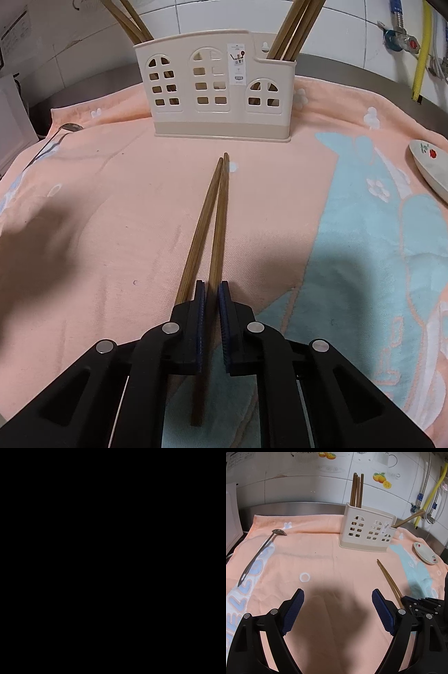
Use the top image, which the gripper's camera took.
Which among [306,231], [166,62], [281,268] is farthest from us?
[166,62]

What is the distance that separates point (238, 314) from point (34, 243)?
0.219m

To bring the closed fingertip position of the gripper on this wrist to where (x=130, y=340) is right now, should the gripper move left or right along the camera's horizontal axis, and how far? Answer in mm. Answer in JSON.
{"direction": "left", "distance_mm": 49}

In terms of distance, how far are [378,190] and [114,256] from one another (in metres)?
0.270

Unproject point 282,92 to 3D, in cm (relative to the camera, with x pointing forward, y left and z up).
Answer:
(20.5, -6.9, 15.2)

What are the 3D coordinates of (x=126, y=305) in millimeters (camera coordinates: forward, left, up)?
(121, 63, -53)

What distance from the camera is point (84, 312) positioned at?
0.380ft

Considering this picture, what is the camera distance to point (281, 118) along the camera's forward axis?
0.756 feet

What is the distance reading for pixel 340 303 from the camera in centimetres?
11.6

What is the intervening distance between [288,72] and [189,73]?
0.113 meters

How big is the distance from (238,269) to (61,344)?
5.50 inches

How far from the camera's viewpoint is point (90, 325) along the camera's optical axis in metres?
0.110

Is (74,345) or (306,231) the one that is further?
(306,231)

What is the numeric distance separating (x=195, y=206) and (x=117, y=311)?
0.346 feet

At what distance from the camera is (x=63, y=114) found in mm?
361

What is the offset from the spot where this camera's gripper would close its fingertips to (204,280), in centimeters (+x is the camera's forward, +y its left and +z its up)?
(0.6, 0.4, 0.7)

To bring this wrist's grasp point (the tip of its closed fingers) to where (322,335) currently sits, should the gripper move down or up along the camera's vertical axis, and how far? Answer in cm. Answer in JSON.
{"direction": "down", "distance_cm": 2.2}

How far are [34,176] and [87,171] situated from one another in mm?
134

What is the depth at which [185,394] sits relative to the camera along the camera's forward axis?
3.37 inches

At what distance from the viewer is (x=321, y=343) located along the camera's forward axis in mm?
67

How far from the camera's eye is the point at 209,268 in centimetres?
13.9

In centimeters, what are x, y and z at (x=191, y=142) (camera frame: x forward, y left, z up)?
(26.0, 4.1, 10.7)

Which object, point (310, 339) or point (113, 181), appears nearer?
point (310, 339)

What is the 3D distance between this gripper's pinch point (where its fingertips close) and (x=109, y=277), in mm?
76

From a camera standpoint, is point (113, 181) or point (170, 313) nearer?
point (170, 313)

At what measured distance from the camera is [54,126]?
38.4 cm

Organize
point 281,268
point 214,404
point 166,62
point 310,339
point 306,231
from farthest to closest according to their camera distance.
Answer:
point 166,62 → point 306,231 → point 281,268 → point 310,339 → point 214,404
